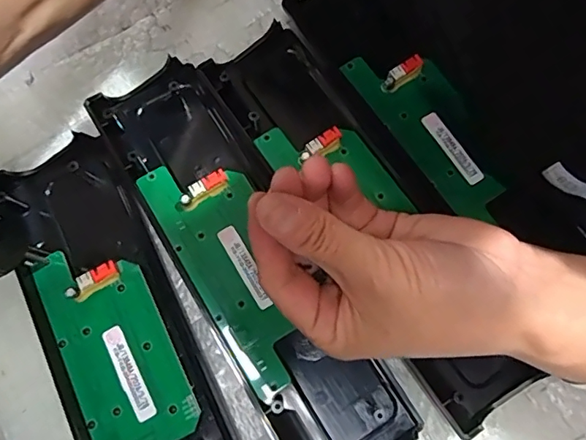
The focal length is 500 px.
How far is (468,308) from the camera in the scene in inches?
7.27

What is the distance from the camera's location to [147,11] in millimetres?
326

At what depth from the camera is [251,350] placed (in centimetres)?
25.7

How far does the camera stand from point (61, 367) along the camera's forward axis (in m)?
0.257

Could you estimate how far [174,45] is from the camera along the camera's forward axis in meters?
0.318

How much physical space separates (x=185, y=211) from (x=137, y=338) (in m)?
0.072

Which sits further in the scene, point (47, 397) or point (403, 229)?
point (47, 397)

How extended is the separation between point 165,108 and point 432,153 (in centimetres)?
16.3

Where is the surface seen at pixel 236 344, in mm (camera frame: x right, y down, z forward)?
(-29, 65, 258)

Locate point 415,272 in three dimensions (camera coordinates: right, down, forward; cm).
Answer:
(4.5, 1.9, 18.2)

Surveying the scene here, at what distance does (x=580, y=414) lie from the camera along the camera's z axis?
0.869 feet

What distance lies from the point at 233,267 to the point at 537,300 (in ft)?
0.494

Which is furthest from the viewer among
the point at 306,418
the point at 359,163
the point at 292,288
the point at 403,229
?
the point at 359,163

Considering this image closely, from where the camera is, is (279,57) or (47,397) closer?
(47,397)

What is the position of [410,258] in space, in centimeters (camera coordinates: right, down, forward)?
(4.4, 1.4, 18.4)

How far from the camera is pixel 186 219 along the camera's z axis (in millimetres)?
277

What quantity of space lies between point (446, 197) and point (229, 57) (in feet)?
0.532

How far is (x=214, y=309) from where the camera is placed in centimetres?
26.4

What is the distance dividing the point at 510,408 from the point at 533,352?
0.303ft

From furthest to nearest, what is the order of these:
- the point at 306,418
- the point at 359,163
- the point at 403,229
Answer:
the point at 359,163, the point at 306,418, the point at 403,229

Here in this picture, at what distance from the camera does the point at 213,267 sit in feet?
0.888

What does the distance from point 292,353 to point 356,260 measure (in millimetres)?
102
